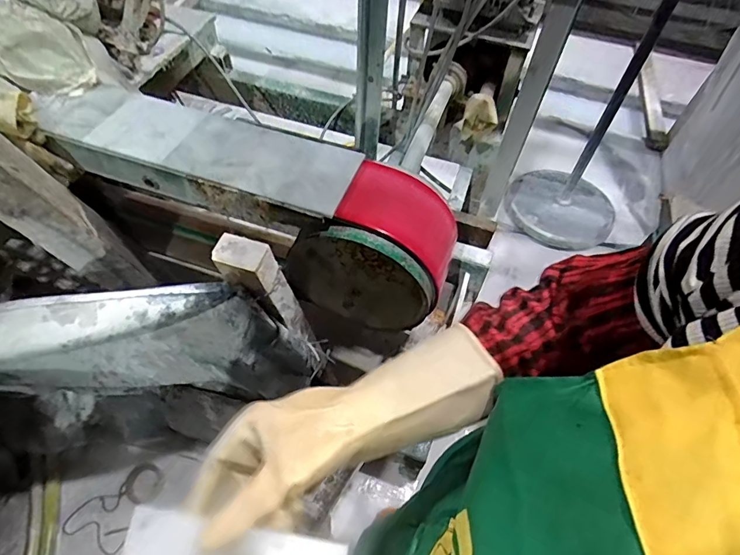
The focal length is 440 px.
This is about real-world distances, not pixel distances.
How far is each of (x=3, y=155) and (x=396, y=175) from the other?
598mm

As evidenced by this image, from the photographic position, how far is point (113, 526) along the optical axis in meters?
1.08

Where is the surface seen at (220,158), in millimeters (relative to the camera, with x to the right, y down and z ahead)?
(-242, -194, 718)

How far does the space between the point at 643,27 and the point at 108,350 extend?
268.0 cm

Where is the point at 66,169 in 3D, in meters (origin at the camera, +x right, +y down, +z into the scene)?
(-0.524, -0.186, 0.766)

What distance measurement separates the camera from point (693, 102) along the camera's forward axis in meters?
1.72

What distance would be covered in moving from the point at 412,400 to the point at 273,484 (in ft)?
0.37

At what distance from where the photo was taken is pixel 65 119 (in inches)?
29.73

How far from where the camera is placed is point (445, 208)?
2.474 feet

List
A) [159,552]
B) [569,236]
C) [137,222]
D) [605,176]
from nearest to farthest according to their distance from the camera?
[159,552]
[137,222]
[569,236]
[605,176]

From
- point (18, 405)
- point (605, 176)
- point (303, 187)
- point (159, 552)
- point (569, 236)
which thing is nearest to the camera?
point (159, 552)

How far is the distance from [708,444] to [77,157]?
918 mm

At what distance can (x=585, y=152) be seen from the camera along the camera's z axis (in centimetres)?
154.2

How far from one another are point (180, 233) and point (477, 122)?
2.476 feet

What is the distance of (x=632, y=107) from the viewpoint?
2138mm

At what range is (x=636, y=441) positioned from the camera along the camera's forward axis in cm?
17.8

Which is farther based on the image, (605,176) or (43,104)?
(605,176)

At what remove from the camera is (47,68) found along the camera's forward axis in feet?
2.57

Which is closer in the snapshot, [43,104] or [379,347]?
[43,104]

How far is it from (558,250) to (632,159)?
0.60 metres

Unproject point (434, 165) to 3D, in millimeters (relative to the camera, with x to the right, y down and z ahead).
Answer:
(213, -371, 1459)

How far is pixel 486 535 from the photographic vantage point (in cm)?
22.3

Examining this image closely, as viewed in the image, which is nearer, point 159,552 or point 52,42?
point 159,552
